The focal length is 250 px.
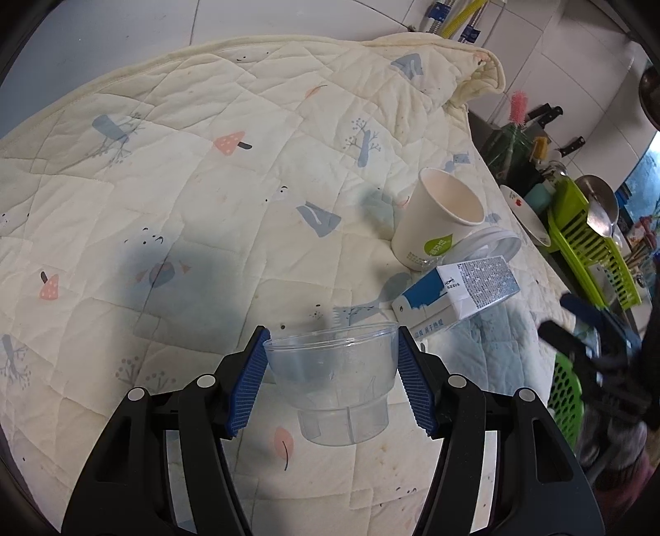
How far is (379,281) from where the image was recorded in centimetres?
22.6

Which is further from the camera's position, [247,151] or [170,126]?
[247,151]

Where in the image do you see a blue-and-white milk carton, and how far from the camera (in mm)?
[458, 292], 158 mm

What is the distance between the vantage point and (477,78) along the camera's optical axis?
263 mm

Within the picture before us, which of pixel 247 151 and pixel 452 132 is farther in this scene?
pixel 452 132

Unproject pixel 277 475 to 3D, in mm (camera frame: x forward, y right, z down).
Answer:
(115, -33, 128)

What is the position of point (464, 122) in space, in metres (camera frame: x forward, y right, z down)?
(0.376, 0.250, -0.272)

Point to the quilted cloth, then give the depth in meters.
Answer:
[185,185], 0.180 meters

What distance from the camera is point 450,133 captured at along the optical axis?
376 millimetres

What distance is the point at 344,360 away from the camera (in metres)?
0.09

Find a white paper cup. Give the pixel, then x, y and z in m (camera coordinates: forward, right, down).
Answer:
(439, 218), at (0.185, 0.084, -0.038)

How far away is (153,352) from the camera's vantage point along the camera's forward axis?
12.9 centimetres

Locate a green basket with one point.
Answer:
(567, 396)

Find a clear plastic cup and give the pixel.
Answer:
[338,383]

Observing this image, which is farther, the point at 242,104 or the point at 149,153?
the point at 242,104

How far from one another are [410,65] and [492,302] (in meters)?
0.31

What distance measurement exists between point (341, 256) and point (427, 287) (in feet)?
0.27

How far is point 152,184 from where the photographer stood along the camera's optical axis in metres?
0.16

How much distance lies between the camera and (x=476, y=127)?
520 millimetres

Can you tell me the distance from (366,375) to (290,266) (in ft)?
0.41

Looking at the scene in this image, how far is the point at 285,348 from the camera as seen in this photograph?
0.306ft

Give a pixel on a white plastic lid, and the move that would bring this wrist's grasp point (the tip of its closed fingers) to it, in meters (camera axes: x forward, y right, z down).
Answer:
(495, 243), offset (0.069, 0.150, -0.056)

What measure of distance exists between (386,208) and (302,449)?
0.26m
